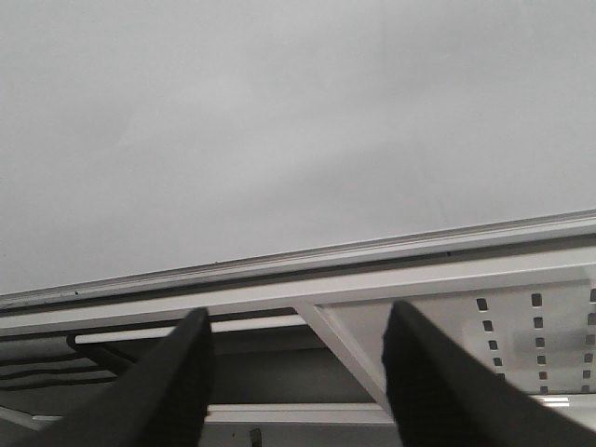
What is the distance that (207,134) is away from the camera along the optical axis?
0.818ft

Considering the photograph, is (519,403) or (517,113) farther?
(517,113)

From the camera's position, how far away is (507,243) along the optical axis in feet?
0.944

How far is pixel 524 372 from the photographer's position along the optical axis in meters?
0.459

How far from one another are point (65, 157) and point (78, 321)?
25.3 centimetres

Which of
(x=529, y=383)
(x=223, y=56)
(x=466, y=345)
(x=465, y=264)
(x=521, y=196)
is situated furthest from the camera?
(x=529, y=383)

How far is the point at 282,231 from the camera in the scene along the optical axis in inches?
12.26

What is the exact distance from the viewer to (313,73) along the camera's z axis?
8.35 inches

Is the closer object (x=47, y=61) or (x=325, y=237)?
(x=47, y=61)

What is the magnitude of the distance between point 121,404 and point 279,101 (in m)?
0.178

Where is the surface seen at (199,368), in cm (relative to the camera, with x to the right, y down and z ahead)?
(-2.2, 3.3, 9.8)

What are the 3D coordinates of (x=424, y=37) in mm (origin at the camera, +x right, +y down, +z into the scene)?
(51, -74, 193)

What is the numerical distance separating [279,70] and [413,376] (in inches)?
6.28

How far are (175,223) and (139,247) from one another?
0.049 meters

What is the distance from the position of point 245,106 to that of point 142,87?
52 mm

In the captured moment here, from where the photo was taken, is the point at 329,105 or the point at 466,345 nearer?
the point at 329,105

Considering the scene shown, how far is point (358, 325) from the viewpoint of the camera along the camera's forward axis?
418mm

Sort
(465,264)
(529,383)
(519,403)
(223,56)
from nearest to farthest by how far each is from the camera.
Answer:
1. (519,403)
2. (223,56)
3. (465,264)
4. (529,383)

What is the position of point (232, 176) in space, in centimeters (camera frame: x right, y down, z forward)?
(-4.2, -2.2, 27.4)

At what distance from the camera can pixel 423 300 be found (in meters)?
0.370

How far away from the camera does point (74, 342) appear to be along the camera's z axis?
0.537m

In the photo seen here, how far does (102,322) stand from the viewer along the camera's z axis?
464 mm

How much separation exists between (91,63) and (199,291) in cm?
24.3
